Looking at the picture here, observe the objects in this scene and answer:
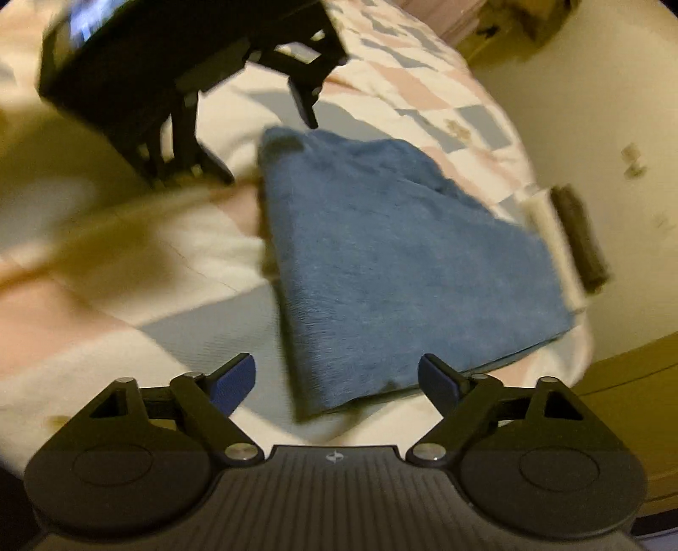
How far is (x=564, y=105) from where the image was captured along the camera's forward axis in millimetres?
1239

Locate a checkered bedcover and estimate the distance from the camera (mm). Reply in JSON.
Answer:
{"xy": [423, 93], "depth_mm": 532}

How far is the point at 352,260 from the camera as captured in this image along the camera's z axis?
0.222 m

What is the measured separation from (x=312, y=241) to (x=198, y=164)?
93 millimetres

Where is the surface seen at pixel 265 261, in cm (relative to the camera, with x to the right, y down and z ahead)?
(-4.7, -1.8, 19.8)

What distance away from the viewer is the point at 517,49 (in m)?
1.393

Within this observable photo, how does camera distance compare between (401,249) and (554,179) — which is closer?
(401,249)

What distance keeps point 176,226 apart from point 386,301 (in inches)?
5.92

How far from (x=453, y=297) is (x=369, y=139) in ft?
0.644

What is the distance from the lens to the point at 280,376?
0.164m

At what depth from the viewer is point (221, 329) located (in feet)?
0.507

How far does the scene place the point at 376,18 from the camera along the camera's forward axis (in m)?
0.682

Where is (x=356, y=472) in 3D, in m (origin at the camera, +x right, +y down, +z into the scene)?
(0.003, 0.034, 0.052)

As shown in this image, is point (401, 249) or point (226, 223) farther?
point (401, 249)

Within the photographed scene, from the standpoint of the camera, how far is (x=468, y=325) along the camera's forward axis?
267mm

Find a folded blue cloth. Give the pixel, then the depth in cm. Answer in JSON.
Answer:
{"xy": [403, 263], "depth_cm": 25.0}

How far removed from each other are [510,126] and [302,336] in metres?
0.876

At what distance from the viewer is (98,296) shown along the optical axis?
12.7cm

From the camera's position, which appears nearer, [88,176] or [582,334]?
[88,176]
